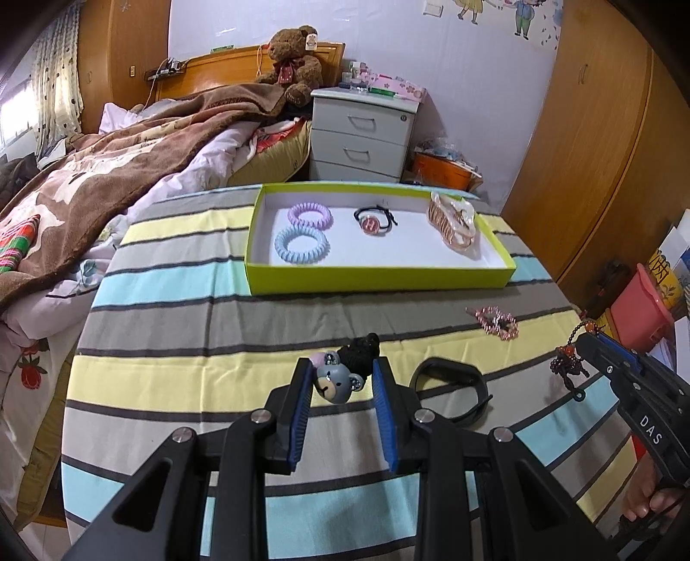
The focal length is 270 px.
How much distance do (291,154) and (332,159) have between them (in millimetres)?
178

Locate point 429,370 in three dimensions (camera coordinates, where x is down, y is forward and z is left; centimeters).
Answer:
(5.5, 18.4, -6.6)

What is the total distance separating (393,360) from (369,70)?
1437 millimetres

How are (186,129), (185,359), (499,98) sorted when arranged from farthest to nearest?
(499,98), (186,129), (185,359)

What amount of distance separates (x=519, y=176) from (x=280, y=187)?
137.0 cm

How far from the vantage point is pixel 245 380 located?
17.1 cm

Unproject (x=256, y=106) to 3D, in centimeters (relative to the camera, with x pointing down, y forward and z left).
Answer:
(-72.4, 78.4, 32.2)

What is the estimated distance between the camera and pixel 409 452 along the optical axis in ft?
0.21

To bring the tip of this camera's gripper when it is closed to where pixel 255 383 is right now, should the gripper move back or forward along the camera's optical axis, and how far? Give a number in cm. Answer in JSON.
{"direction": "forward", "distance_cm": 4.0}

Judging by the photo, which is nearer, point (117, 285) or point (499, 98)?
point (117, 285)

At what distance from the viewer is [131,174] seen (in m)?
0.47

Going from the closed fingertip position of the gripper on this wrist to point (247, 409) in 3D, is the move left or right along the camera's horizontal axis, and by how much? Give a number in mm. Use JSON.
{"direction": "left", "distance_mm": 62}

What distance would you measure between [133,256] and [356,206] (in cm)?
28.6

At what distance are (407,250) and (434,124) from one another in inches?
48.50

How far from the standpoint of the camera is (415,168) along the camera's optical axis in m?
1.08

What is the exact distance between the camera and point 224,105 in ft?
2.39

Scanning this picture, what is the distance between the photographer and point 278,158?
826 millimetres

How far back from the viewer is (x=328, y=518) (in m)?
0.12

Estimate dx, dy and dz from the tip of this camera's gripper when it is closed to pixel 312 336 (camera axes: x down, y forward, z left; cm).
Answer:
(-0.4, 7.2, 2.2)

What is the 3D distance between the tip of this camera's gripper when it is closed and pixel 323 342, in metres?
0.07

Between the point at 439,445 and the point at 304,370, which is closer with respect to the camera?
the point at 439,445

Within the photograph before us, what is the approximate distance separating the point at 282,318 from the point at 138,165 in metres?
0.78

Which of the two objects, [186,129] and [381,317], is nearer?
[381,317]

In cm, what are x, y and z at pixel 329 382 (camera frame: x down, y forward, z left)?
(3.6, 10.9, 0.5)

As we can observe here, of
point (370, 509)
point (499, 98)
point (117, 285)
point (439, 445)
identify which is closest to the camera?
point (439, 445)

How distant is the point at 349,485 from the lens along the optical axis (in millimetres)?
134

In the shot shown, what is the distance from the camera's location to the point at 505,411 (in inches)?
6.78
